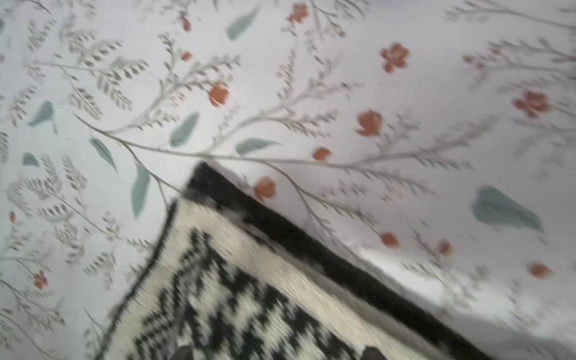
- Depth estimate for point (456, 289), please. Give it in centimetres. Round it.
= 15
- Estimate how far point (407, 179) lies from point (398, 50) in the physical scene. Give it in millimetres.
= 75
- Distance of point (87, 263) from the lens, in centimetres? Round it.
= 21
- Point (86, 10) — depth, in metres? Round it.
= 0.26
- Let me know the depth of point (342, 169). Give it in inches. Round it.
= 7
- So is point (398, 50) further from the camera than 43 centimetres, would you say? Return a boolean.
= false
